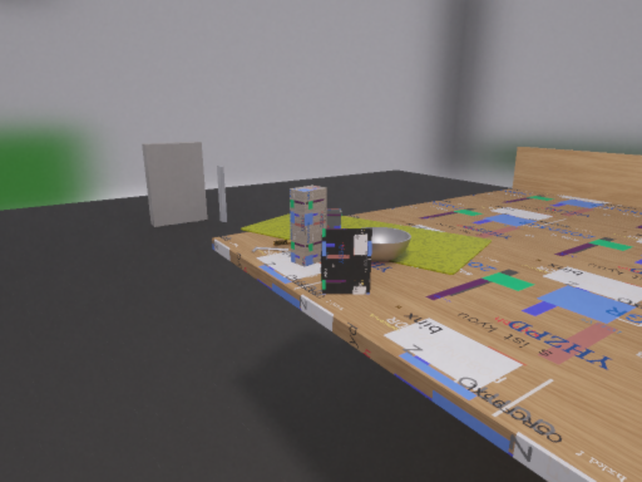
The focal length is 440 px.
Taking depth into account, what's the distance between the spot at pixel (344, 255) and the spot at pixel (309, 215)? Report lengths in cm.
About 13.6 centimeters
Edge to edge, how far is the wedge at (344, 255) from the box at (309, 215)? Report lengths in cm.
About 2.9 centimeters
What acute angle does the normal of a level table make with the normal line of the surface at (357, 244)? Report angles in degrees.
About 90°
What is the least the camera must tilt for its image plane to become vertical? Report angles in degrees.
About 17°
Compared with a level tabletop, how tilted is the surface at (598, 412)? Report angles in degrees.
About 0°
